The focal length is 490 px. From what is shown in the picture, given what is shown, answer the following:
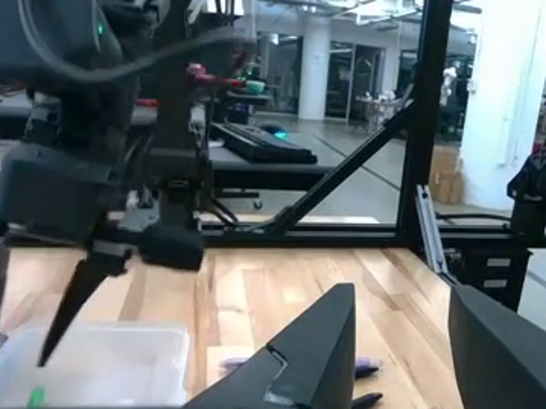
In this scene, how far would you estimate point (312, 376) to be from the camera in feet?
0.212

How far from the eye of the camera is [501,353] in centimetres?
7.1

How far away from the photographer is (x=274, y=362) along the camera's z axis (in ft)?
0.230

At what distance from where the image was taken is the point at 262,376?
0.066 metres

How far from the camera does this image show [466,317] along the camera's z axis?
0.086 m

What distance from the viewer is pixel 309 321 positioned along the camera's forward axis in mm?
84
